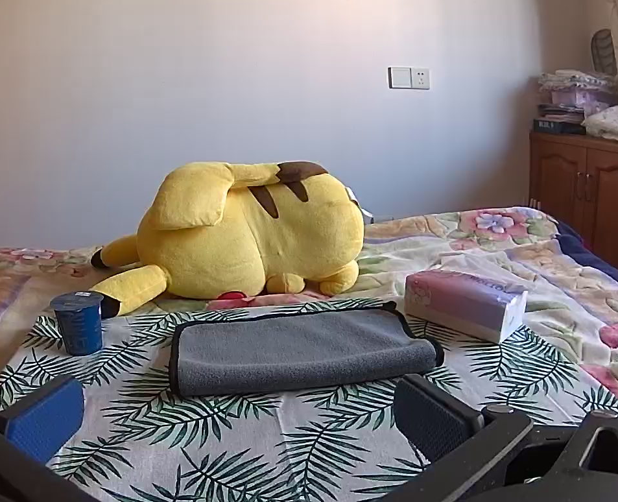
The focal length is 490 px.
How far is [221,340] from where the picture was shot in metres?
0.55

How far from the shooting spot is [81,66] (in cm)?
150.0

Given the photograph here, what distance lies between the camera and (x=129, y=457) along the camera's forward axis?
340 mm

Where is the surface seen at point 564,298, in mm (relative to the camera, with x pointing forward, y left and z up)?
(730, -433, -74)

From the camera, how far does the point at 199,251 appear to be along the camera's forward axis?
712 millimetres

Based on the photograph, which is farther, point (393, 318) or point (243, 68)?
point (243, 68)

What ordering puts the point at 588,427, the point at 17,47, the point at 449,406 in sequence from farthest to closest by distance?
1. the point at 17,47
2. the point at 449,406
3. the point at 588,427

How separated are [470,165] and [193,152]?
3.552 feet

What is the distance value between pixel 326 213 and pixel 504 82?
1.44 meters

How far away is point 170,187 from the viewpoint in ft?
2.33

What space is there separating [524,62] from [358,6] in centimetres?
74.9

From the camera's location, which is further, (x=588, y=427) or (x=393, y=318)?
(x=393, y=318)

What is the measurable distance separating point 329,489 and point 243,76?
1542 millimetres

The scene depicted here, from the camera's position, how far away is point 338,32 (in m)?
1.64

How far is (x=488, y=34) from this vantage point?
173.2cm

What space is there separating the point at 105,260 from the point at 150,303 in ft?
0.72

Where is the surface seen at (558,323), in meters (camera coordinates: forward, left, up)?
(0.649, -0.376, -0.104)

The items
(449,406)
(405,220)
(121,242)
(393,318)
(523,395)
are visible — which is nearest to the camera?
(449,406)

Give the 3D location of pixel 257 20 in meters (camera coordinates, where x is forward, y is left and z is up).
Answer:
(1.580, 0.164, 0.824)

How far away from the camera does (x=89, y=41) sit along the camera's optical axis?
58.29 inches

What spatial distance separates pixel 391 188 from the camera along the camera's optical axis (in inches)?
72.14

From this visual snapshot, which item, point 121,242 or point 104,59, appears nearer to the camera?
point 121,242

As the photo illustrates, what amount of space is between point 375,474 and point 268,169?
1.792ft
